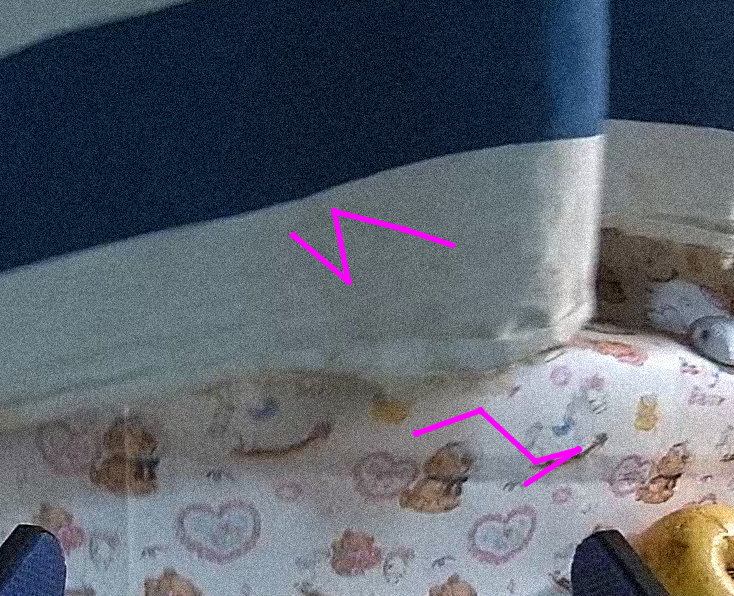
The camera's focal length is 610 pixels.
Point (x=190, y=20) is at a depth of 147 mm.
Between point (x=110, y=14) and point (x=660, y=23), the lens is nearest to point (x=110, y=14).
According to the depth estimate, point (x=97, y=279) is 152 mm from the camera.
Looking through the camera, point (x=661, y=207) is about 210 mm away.
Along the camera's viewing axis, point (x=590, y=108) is 128 mm out.
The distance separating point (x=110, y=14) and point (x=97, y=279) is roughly 76 mm.
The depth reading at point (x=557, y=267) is 130 mm.
